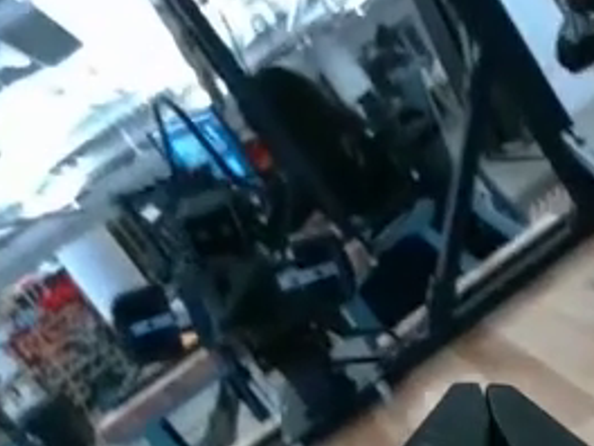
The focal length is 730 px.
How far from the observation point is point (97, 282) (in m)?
2.232

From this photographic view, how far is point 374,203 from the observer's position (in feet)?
6.541

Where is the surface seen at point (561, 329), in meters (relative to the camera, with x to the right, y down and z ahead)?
(0.232, 0.093, 0.611)

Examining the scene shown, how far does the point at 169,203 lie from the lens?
668mm

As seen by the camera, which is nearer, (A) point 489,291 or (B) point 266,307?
(B) point 266,307

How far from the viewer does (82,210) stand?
5117 mm

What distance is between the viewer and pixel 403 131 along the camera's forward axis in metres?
1.814

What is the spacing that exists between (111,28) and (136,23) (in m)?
0.148

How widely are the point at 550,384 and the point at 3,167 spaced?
484.2 centimetres

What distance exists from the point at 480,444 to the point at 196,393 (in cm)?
176.5

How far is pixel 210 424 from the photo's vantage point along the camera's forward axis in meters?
2.001

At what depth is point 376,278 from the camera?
1857mm

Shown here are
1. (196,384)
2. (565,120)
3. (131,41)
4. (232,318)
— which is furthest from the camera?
(131,41)

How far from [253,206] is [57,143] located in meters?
4.599

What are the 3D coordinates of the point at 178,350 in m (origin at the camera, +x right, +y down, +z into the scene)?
(-0.096, 0.107, 0.625)

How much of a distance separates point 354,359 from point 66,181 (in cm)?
451.4

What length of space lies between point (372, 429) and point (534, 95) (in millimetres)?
382

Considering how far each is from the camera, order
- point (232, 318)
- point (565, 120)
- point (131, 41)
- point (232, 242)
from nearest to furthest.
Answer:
1. point (232, 318)
2. point (232, 242)
3. point (565, 120)
4. point (131, 41)

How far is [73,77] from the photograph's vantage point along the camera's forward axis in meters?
4.965

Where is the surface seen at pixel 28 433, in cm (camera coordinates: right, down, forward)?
(-177.3, 141.8, 513.0)

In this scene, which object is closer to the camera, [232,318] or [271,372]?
[232,318]

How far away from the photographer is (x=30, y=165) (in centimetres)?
497.7
